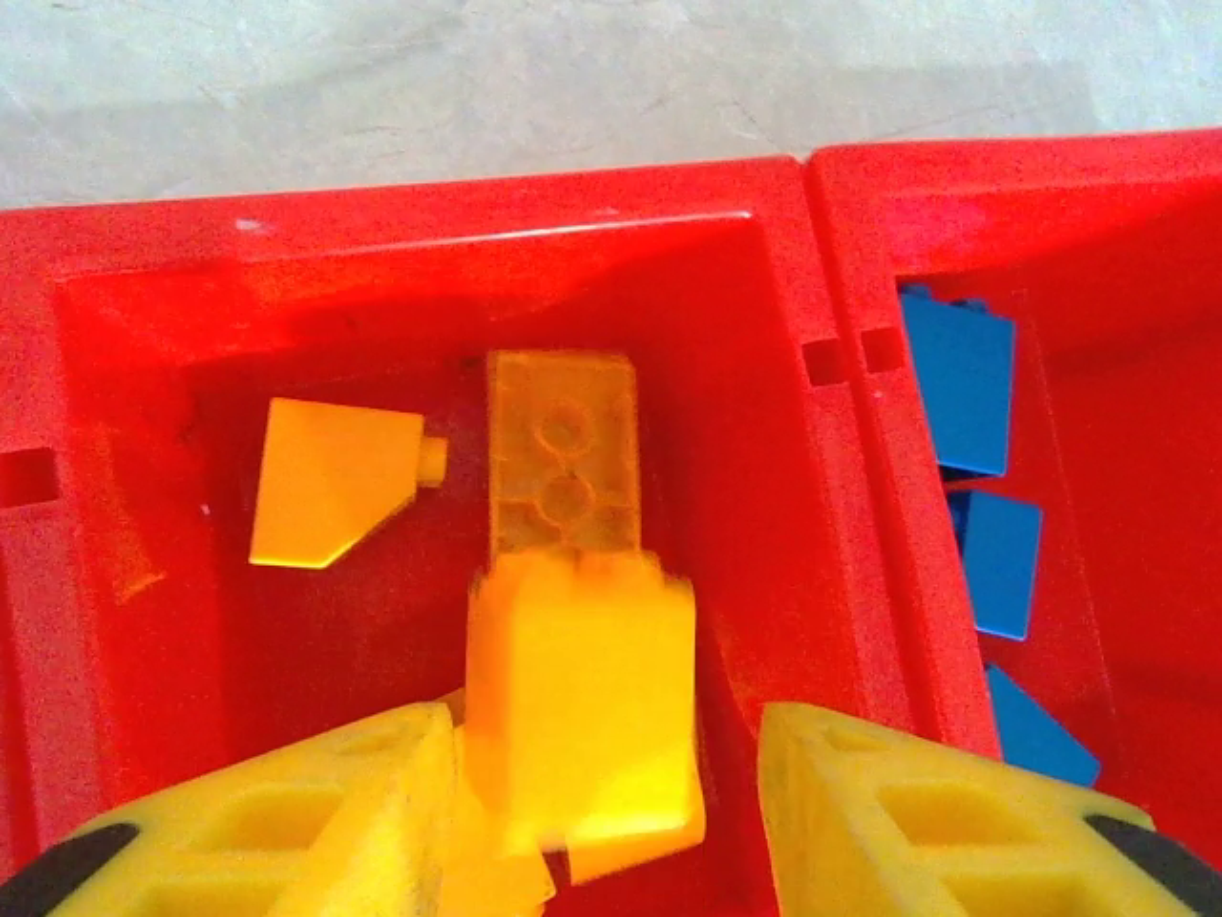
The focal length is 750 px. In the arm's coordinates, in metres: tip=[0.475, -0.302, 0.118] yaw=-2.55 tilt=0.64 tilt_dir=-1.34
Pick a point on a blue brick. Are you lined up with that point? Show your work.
Blue brick: pixel (961, 344)
Spot straight below the gripper: (550, 694)
Offset right in the picture ≈ 0.100 m
Offset up in the picture ≈ 0.071 m
Picture right, in the arm's axes = (cos(yaw), sin(yaw)) = (cos(-2.55), sin(-2.55)) = (-0.830, -0.558)
Picture up, in the arm's axes = (-sin(yaw), cos(yaw)) = (0.558, -0.830)
Move = offset right × picture right + offset up × picture up = 0.100 × (-0.830, -0.558) + 0.071 × (0.558, -0.830) = (-0.043, -0.115) m
New position = tip + move = (0.475, -0.302) + (-0.043, -0.115) = (0.432, -0.417) m
Length of the move = √((-0.043)² + (-0.115)²) = 0.123 m
Lined up (within 0.02 m)? 0.123 ≥ 0.02, so no
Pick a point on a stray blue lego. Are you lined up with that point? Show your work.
Stray blue lego: pixel (1037, 744)
Spot straight below the gripper: (550, 694)
Offset right in the picture ≈ 0.116 m
Offset up in the picture ≈ -0.020 m
Picture right, in the arm's axes = (cos(yaw), sin(yaw)) = (cos(-2.55), sin(-2.55)) = (-0.830, -0.558)
Picture up, in the arm's axes = (-sin(yaw), cos(yaw)) = (0.558, -0.830)
Move = offset right × picture right + offset up × picture up = 0.116 × (-0.830, -0.558) + (-0.020) × (0.558, -0.830) = (-0.107, -0.048) m
New position = tip + move = (0.475, -0.302) + (-0.107, -0.048) = (0.368, -0.350) m
Length of the move = √((-0.107)² + (-0.048)²) = 0.117 m
Lined up (within 0.02 m)? 0.117 ≥ 0.02, so no
